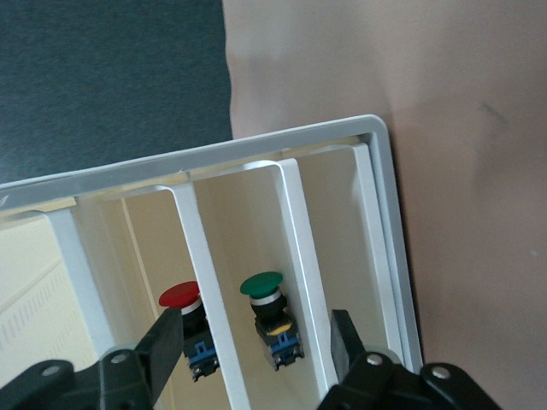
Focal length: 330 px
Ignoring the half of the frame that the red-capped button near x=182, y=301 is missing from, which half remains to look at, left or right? left
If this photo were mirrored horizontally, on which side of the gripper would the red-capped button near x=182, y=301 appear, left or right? right
